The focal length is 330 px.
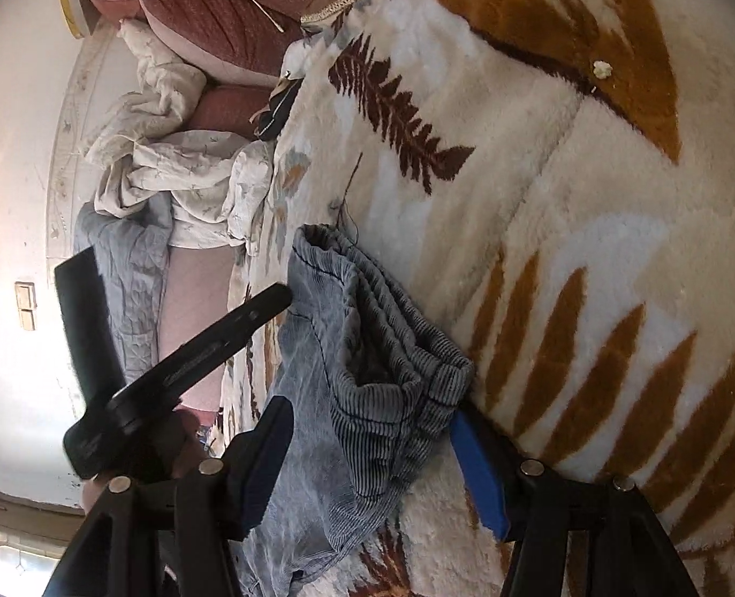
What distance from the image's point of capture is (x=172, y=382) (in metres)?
0.131

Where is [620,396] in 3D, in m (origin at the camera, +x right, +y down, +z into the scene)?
(0.064, 0.024, 0.061)

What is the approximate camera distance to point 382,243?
17.7 centimetres

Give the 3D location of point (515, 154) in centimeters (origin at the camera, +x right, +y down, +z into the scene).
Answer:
(5.1, -5.0, 9.8)

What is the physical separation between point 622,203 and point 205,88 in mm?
711

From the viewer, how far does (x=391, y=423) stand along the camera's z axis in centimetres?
10.6

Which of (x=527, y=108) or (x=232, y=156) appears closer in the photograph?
(x=527, y=108)

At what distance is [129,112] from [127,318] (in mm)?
430

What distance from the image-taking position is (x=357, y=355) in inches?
5.06

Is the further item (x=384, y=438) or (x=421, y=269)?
(x=421, y=269)

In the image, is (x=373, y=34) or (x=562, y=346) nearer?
(x=562, y=346)

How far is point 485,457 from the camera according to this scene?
0.081m

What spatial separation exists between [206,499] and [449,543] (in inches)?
3.96

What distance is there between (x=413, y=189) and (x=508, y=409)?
0.112 meters

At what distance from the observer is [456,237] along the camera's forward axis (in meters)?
0.125

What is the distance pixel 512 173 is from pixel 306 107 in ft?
0.927

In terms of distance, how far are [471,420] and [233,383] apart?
60.3 cm

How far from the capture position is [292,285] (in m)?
0.213

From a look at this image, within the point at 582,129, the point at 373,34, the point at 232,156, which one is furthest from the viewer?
the point at 232,156

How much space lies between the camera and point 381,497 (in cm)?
12.5

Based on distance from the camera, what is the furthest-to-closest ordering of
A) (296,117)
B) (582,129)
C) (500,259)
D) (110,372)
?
(296,117), (110,372), (500,259), (582,129)

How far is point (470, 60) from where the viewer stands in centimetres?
10.6

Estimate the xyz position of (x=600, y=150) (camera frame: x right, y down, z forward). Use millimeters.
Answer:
(66, -43, 69)
